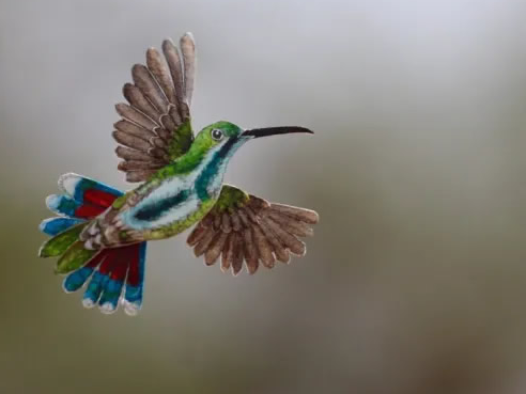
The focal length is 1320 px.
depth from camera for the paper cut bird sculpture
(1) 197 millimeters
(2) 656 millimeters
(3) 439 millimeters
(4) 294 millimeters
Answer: (4) 294 millimeters
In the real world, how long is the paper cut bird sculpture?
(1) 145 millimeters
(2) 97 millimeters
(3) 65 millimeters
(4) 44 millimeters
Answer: (3) 65 millimeters
